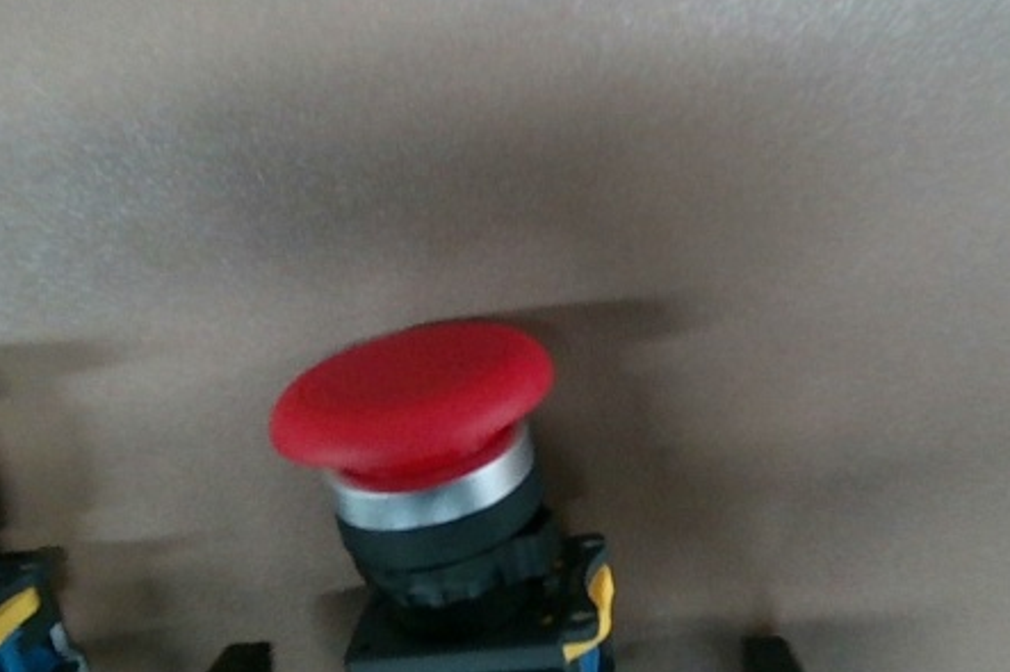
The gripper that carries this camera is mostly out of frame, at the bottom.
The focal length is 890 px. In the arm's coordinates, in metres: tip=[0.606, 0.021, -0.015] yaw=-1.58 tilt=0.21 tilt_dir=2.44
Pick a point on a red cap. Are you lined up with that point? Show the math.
Red cap: at (413, 397)
Spot straight below the gripper: (508, 663)
Error right in the picture ≈ -0.007 m
Error up in the picture ≈ 0.062 m
Picture right, in the arm's axes = (cos(yaw), sin(yaw)) = (cos(-1.58), sin(-1.58)) = (-0.009, -1.000)
Picture up, in the arm's axes = (-sin(yaw), cos(yaw)) = (1.000, -0.009)
Move = error right · picture right + error up · picture up = -0.007 · (-0.009, -1.000) + 0.062 · (1.000, -0.009) = (0.062, 0.006) m
Goal = tip + move = (0.606, 0.021) + (0.062, 0.006) = (0.668, 0.027) m
Distance to move = √(0.062² + 0.006²) = 0.062 m
Lined up (within 0.02 m)? 0.062 ≥ 0.02, so no
